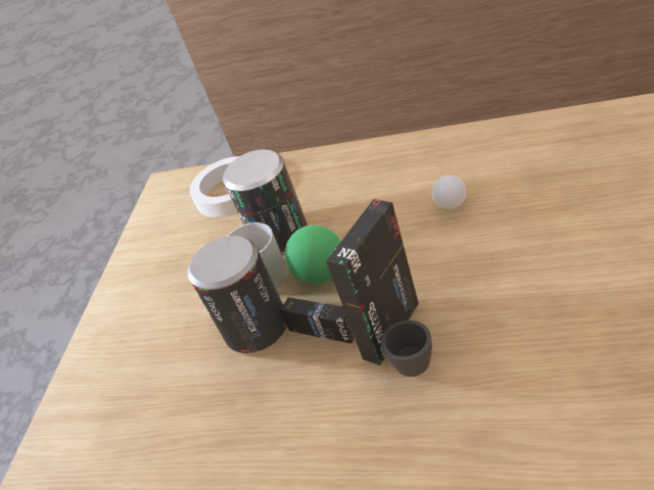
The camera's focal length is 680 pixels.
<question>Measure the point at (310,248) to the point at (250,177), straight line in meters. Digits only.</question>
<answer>0.113</answer>
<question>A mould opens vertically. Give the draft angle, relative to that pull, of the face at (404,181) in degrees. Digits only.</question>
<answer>90</answer>
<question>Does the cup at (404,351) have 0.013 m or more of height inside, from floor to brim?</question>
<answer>yes</answer>
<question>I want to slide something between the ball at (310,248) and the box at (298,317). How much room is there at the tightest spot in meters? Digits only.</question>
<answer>0.032</answer>
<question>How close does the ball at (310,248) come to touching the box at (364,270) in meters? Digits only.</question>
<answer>0.073</answer>
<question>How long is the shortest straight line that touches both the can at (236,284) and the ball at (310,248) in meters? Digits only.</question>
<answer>0.028</answer>
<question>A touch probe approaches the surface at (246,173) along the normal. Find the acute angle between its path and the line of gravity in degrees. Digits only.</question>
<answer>0</answer>
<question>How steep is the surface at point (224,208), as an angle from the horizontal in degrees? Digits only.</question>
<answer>90</answer>
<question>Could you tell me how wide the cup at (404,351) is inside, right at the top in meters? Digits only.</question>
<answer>0.040</answer>
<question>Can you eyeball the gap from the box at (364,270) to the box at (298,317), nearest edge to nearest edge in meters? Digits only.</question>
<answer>0.021</answer>
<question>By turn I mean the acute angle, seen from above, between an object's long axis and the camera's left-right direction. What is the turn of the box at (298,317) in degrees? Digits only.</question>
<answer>25</answer>
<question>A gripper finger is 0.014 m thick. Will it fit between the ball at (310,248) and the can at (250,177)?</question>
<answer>yes</answer>
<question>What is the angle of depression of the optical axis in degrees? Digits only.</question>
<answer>40</answer>
